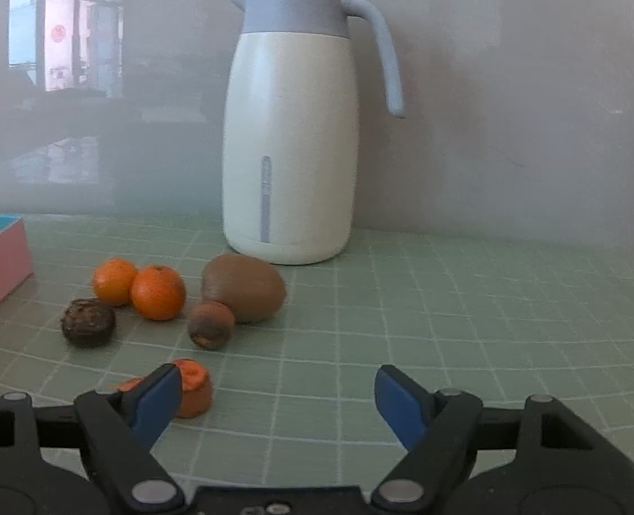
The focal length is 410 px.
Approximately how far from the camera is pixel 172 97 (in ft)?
1.50

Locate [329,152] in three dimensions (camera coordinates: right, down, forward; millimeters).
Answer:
(11, -91, 359)

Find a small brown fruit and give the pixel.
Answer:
(210, 323)

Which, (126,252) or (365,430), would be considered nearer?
(365,430)

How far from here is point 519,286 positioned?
0.39 metres

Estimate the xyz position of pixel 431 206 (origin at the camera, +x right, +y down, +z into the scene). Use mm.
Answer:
(140, -63, 499)

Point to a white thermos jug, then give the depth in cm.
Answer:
(291, 127), 34.3 cm

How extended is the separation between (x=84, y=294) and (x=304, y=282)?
0.19 m

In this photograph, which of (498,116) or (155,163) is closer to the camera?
(498,116)

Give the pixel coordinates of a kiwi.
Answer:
[243,286]

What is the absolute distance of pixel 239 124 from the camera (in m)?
0.36

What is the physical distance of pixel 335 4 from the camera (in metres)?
0.32

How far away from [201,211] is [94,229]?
0.447 feet

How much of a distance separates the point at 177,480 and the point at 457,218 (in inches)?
17.16

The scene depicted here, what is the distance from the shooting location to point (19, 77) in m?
0.44

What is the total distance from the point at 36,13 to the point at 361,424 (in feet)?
2.01

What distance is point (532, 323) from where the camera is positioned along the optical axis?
13.04 inches

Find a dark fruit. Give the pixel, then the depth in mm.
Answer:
[89, 322], 254 mm

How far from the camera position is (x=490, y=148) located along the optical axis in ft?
1.53

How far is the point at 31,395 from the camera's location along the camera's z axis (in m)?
0.21

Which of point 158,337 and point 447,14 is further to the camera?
point 447,14
